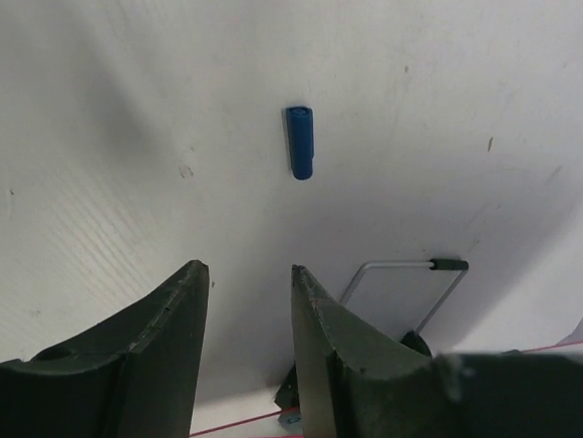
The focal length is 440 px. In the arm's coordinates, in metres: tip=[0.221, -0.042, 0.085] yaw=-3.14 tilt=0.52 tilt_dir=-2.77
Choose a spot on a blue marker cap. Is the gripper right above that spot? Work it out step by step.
Blue marker cap: pixel (297, 114)
Going straight down, the gripper lands at: (172, 161)
Gap right in the image: about 0.063 m
Gap up in the image: about 0.013 m
Image right, in the arm's axes = (cos(yaw), sin(yaw)) = (cos(-3.14), sin(-3.14)) = (-1.000, -0.002)
Image up, in the arm's axes = (-sin(yaw), cos(yaw)) = (0.002, -1.000)
Move = gap right * image right + gap up * image up = 0.063 * (-1.000, -0.002) + 0.013 * (0.002, -1.000) = (-0.063, -0.013) m
Target = tip + move = (0.221, -0.042) + (-0.063, -0.013) = (0.158, -0.055) m
Distance to move = sqrt((-0.063)^2 + (-0.013)^2) = 0.064 m
Lined up (within 0.02 m)? 0.064 >= 0.02, so no
